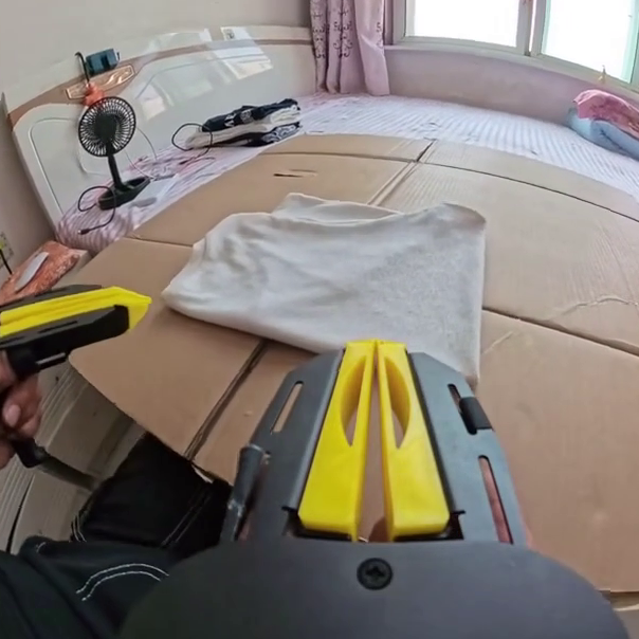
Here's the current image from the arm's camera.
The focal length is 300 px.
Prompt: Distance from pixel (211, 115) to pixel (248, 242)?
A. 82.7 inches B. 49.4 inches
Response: A

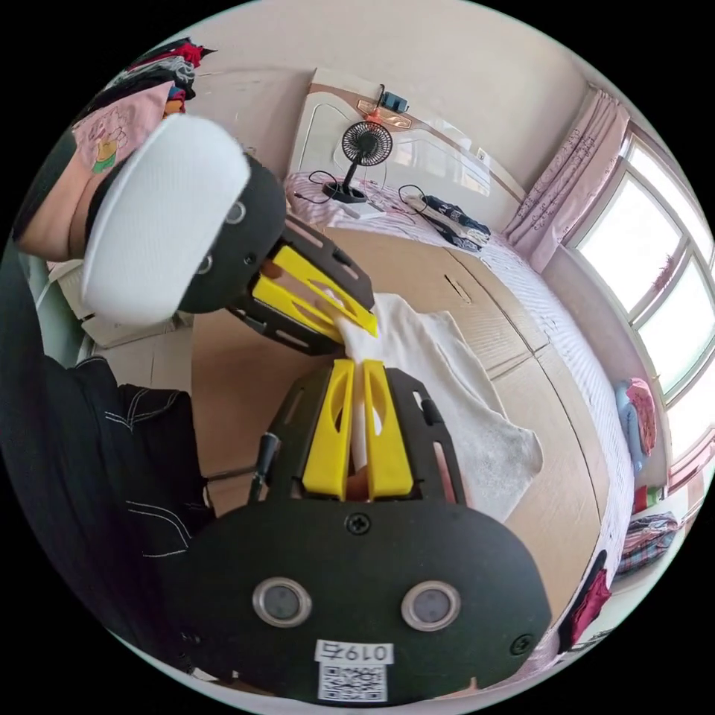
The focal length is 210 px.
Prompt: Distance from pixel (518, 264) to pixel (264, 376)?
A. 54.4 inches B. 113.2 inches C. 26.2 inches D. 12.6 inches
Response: B

